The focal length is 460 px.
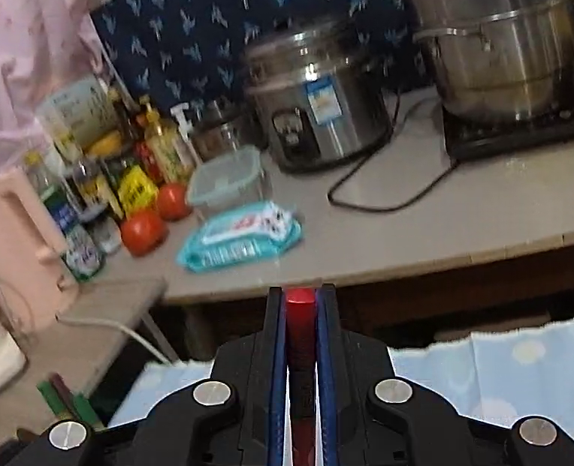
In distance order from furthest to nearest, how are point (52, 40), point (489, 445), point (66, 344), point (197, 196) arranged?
point (52, 40), point (197, 196), point (66, 344), point (489, 445)

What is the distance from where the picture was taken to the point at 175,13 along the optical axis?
1051 mm

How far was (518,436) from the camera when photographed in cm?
6.5

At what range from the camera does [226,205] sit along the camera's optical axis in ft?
2.602

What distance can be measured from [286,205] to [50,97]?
689mm

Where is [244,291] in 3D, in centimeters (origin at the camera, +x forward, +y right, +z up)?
(64.0, -5.8, -8.1)

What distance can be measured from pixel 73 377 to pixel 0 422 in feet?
0.432

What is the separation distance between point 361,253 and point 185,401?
1.764 ft

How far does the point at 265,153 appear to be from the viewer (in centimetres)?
105.6

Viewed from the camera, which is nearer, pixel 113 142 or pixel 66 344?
pixel 66 344

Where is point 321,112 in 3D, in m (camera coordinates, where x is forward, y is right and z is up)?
(0.790, 0.060, 0.208)

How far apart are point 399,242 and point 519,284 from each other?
0.225 metres

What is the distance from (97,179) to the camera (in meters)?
0.967

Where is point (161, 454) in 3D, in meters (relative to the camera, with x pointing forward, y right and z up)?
(0.065, -0.020, -0.035)

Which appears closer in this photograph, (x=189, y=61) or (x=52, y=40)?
(x=52, y=40)

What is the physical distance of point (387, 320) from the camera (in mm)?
728

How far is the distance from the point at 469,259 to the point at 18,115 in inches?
39.25

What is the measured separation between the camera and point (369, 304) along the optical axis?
0.713 metres

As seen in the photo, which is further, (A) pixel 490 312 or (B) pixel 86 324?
(A) pixel 490 312

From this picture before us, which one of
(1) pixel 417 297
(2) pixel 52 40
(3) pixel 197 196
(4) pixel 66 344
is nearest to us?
(4) pixel 66 344

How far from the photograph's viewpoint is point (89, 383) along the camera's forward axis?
20.92 inches

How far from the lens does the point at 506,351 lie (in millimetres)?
404

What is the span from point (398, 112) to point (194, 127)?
49.3 centimetres
